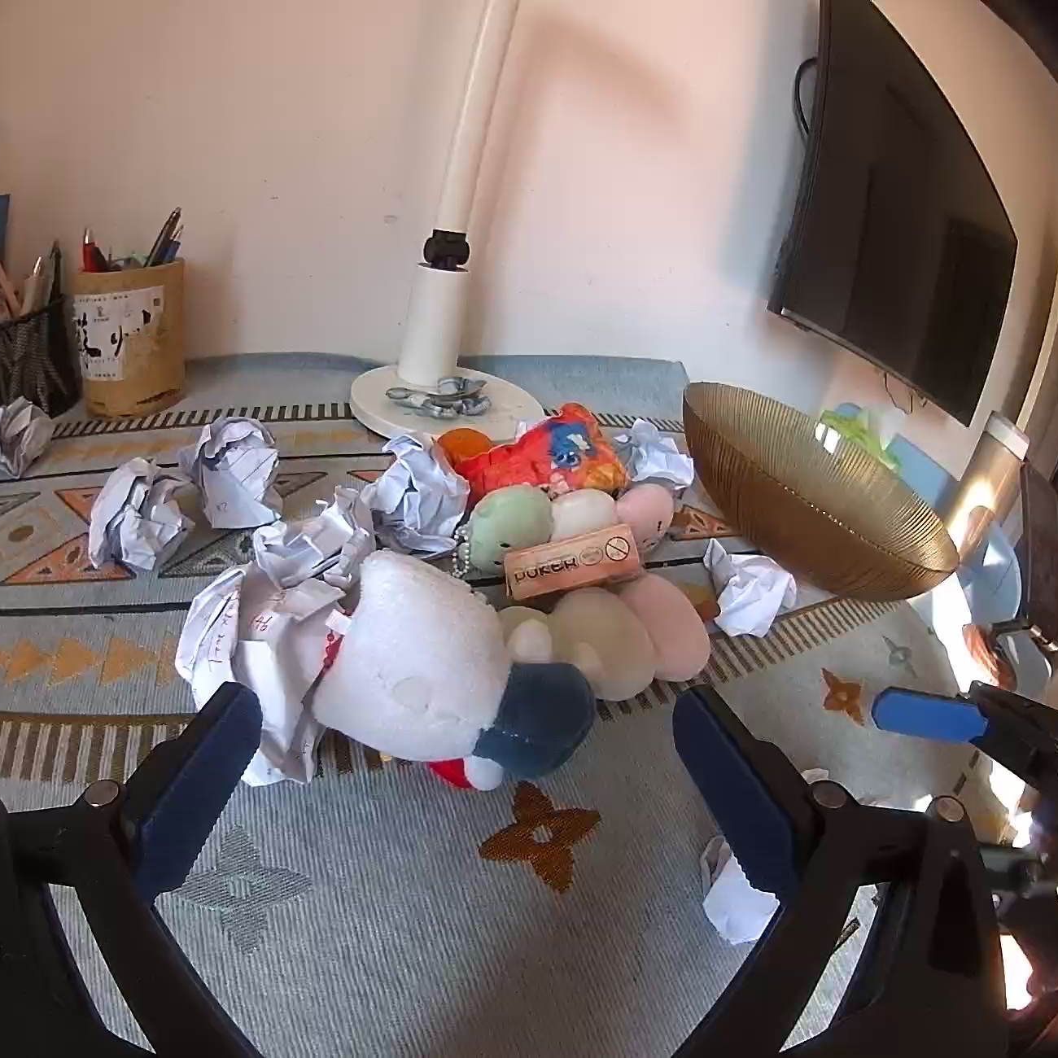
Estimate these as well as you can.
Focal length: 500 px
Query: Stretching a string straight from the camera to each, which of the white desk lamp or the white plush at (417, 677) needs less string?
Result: the white plush
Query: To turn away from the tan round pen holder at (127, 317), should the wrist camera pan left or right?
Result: right
